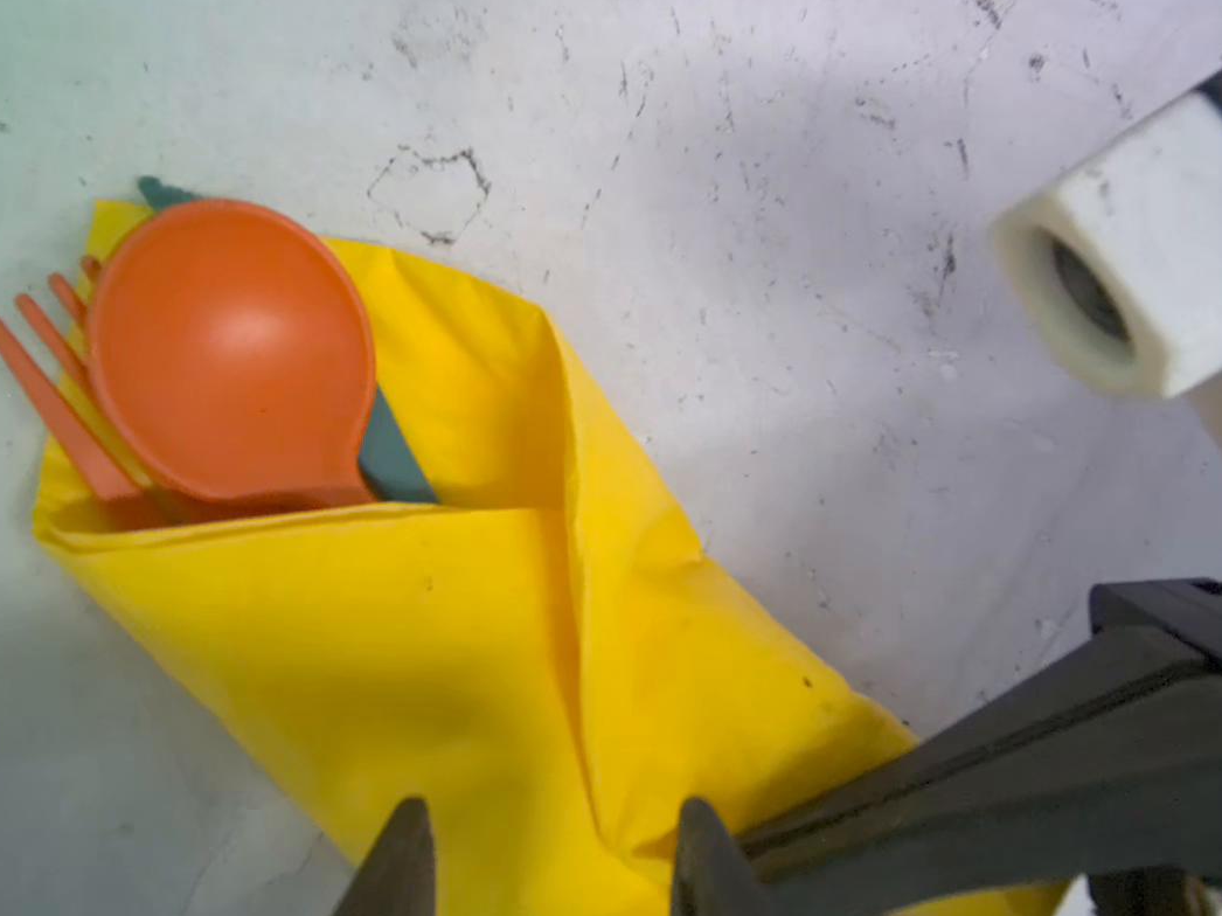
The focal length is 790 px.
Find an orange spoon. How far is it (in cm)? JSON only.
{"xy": [228, 332], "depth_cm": 12.2}
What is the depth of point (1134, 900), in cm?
11.2
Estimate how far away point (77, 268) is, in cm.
12.9
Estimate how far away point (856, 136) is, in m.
0.218
